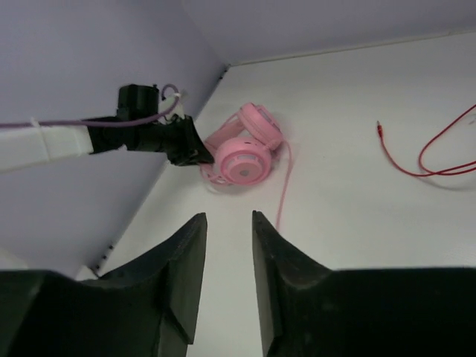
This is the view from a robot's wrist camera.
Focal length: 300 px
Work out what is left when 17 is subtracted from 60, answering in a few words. 43 is left.
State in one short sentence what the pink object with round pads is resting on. It is resting on a white surface.
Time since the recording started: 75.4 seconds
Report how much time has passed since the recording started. 75.4 seconds have passed since the recording started.
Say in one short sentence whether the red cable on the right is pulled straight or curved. The red cable is curved and crosses over itself.
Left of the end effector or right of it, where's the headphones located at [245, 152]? right
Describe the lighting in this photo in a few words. Dim and rather dull.
